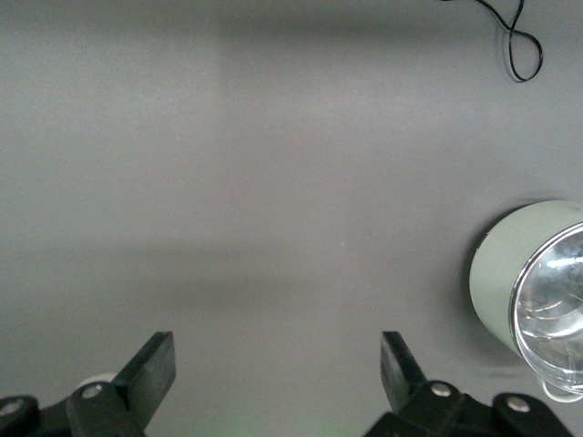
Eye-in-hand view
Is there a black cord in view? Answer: Yes, at the top right.
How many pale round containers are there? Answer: One
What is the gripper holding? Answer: Nothing
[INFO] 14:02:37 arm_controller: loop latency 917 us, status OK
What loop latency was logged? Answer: 917 us
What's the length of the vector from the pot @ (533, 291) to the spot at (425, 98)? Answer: Looks like 0.349 m.
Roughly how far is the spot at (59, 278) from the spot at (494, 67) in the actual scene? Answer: It comes to 0.769 m.
